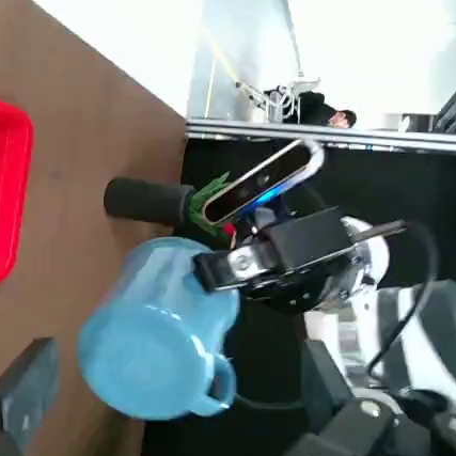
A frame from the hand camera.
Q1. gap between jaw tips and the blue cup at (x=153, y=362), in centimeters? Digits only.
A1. 13.3

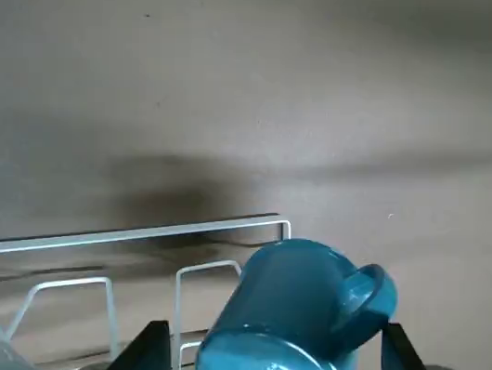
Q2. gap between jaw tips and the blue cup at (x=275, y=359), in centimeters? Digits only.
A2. 2.2

